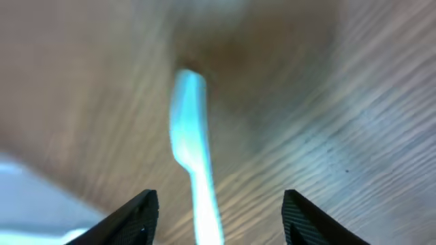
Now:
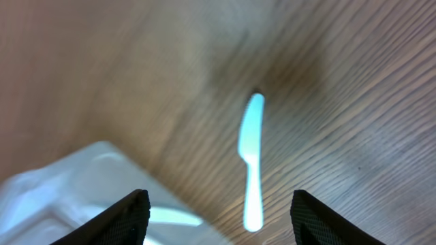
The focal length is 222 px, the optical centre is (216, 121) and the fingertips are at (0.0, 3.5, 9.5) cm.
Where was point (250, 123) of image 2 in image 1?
[189, 118]
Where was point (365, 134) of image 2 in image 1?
[356, 125]
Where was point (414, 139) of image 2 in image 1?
[426, 131]
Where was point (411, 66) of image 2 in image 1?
out of view
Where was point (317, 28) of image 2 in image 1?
out of view
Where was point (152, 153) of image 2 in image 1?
[61, 163]
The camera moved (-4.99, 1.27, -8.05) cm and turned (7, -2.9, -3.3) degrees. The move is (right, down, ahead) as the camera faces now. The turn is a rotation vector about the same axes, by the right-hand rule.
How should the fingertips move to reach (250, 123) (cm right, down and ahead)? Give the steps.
In image 1: (189, 118)
Lens distortion: small
Without the rotation = (189, 118) rotated by (-7, 2.9, 3.3) degrees = (200, 144)
Shift in x = 200 - 250 = -50 px
Pixels from centre = 200 - 216 = -16 px
Depth = (focal length * move right - pixels from centre * move ahead) / shift = (222 * (-4.99) - (-16) * (-8.05)) / (-50) = (-1107.78 - 128.8) / (-50) = -1236.58 / (-50) = 24.7 cm
Right of the camera = (x - centre x) * depth / focal length = (250 - 216) * 24.7 / 222 = 3.8 cm
Down from the camera = (y - centre y) * depth / focal length = (123 - 121) * 24.7 / 222 = 0.2 cm
From the fingertips = (right, down, depth) - fingertips = (3.8, 0.2, 24.7) - (0.0, 3.5, 9.5) = (3.8, -3.3, 15.2) cm
Would the fingertips close on that exact spot? no
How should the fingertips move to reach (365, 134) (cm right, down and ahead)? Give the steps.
In image 1: (356, 125)
Lens distortion: small
Without the rotation = (356, 125) rotated by (-7, 2.9, 3.3) degrees = (373, 162)
Shift in y = 162 - 134 = 28 px
Pixels from centre = 162 - 121 = 41 px
Depth = (focal length * move down - pixels from centre * move ahead) / shift = (222 * 1.27 - 41 * (-8.05)) / 28 = (281.94 - (-330.05)) / 28 = 611.99 / 28 = 21.9 cm
Right of the camera ≈ 14.9 cm
Down from the camera ≈ 1.3 cm
From the fingertips = (right, down, depth) - fingertips = (14.9, 1.3, 21.9) - (0.0, 3.5, 9.5) = (14.9, -2.2, 12.4) cm
Would the fingertips close on that exact spot? no
